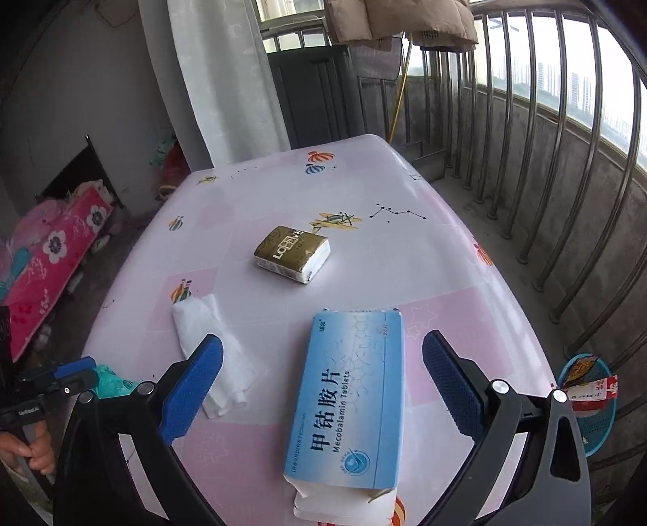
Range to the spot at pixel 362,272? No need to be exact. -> 0.26m
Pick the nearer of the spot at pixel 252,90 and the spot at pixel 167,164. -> the spot at pixel 252,90
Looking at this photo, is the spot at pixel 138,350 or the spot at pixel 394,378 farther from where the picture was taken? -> the spot at pixel 138,350
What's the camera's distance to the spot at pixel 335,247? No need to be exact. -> 0.30m
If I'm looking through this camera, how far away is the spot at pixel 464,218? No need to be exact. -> 1.02m
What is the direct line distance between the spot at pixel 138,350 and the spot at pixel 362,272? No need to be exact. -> 0.29m
